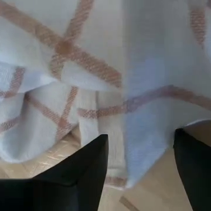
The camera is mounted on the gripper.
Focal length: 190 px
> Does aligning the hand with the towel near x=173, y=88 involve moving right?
Yes
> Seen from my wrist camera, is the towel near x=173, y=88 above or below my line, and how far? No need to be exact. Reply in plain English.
In the eye-in-hand camera, the up/down gap between the gripper's aim and the towel near x=173, y=88 is 3 cm up.
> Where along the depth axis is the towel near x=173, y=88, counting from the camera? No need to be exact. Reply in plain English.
The distance from the camera to the towel near x=173, y=88 comes out to 9 cm.
